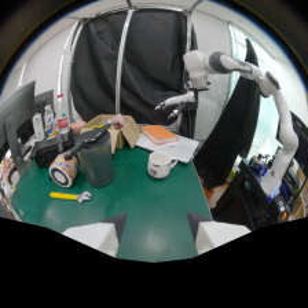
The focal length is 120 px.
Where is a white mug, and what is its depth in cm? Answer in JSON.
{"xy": [160, 165], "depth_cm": 43.8}
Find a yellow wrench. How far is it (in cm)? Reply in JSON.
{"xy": [69, 197], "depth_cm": 33.7}
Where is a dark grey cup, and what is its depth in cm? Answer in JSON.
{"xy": [96, 165], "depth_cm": 35.9}
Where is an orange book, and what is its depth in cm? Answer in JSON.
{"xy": [160, 134], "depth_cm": 75.4}
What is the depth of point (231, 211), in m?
0.693
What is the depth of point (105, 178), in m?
0.405
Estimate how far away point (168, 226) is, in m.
0.318
